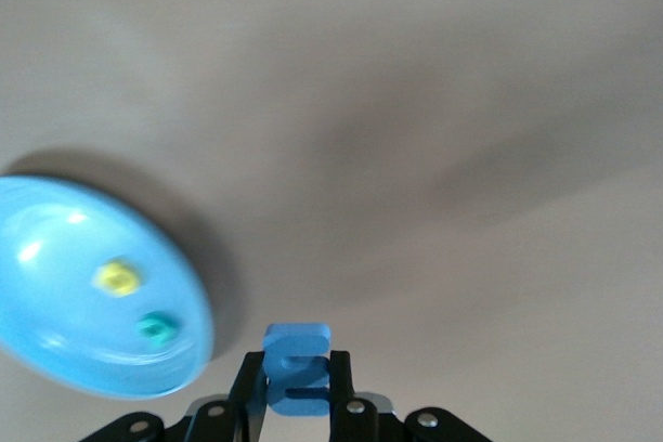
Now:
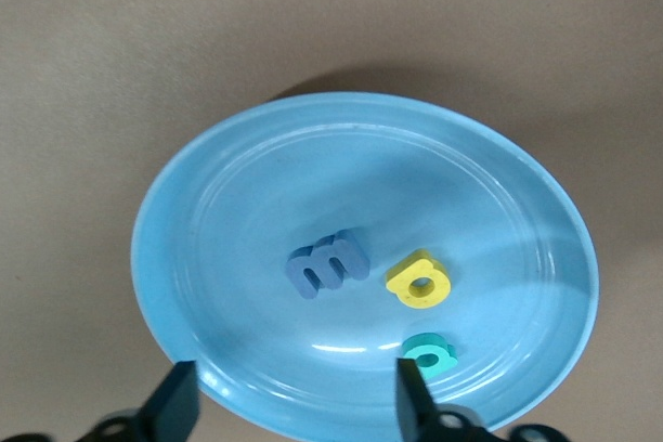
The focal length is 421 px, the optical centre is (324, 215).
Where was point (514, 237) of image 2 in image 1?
[144, 246]
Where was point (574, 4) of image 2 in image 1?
[101, 113]
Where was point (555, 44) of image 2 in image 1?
[105, 135]
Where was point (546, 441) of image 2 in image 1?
on the gripper
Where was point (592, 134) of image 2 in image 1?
[156, 180]
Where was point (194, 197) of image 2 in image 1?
out of view
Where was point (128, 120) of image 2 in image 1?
out of view
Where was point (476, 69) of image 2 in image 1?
[77, 152]
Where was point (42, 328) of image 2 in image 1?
out of view
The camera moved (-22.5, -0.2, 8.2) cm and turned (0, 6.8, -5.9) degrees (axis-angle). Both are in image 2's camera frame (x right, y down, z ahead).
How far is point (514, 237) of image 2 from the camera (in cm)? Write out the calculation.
Match in image 1: (144, 246)
Lens distortion: small
Corrected for the turn = (144, 246) rotated by (0, -6.8, 5.9) degrees = (79, 225)
Shift in x = 79 − 514 = -435 px
Pixels from centre = 79 − 324 = -245 px
Depth = (focal length × move right − pixels from centre × move ahead) ÷ shift = (421 × (-22.5) − (-245) × 8.2) ÷ (-435) = (-9472.5 − (-2009)) ÷ (-435) = -7463.5 ÷ (-435) = 17.2 cm
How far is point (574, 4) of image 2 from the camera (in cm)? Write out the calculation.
Match in image 1: (101, 113)
Lens distortion: small
Corrected for the turn = (101, 113) rotated by (0, -6.8, 5.9) degrees = (45, 79)
Shift in x = 45 − 574 = -529 px
Pixels from centre = 45 − 324 = -279 px
Depth = (focal length × move right − pixels from centre × move ahead) ÷ shift = (421 × (-22.5) − (-279) × 8.2) ÷ (-529) = (-9472.5 − (-2287.8)) ÷ (-529) = -7184.7 ÷ (-529) = 13.6 cm
